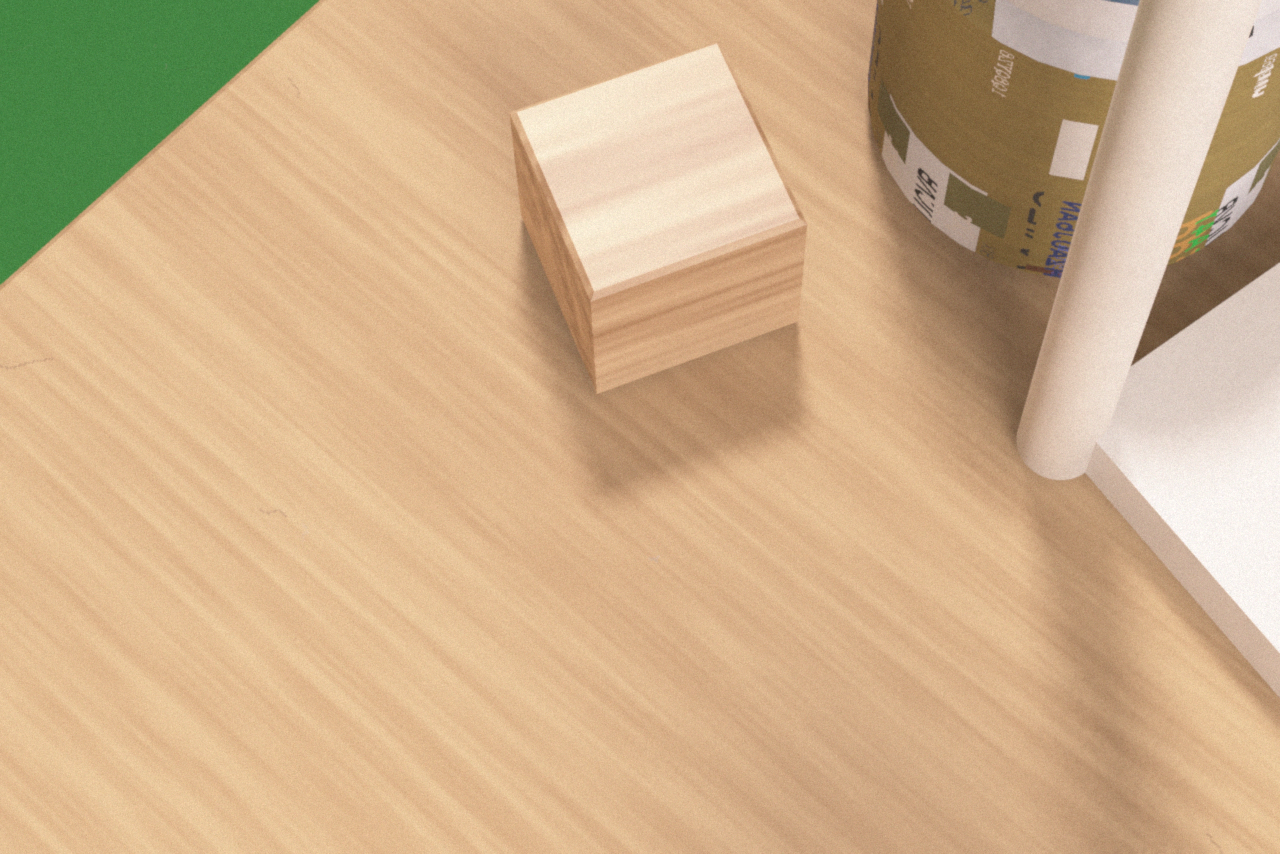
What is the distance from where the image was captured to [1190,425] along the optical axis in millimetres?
497

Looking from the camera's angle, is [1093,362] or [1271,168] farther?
[1271,168]

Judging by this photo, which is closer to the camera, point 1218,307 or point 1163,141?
point 1163,141

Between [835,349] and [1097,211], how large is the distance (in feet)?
0.356

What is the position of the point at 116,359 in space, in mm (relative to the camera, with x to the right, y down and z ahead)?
(-102, -13, 523)

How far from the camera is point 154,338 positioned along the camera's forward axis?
52.5 cm

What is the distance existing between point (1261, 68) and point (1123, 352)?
2.12 inches

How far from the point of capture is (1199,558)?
487 mm

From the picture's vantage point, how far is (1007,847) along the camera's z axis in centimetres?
48.1

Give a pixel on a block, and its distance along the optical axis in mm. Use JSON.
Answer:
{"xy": [659, 215], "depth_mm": 486}

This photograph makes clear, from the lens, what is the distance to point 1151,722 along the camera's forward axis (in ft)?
1.609

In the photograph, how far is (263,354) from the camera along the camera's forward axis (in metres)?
0.523

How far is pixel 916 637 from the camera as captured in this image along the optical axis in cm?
49.8

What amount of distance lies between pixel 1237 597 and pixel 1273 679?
0.70 inches

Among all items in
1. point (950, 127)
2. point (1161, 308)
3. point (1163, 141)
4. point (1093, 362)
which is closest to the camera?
point (1163, 141)

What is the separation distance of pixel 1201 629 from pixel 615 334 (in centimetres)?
12.1

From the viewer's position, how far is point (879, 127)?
52.7 cm

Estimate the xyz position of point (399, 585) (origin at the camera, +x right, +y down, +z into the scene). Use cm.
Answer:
(-4.5, 3.0, 50.3)
